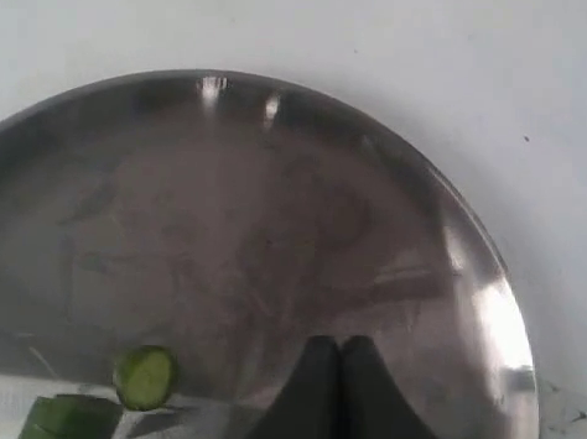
### Can the hand, opened 1 centimeter, get around the round slice?
no

### How long would a straight line from the plate at (217, 215) to the round slice at (145, 370) be?
6.6 centimeters

### What distance separates the plate from the camera?
24.9 centimeters

### Work out how far the round slice is from the camera's viewpoint.
22.5 centimeters

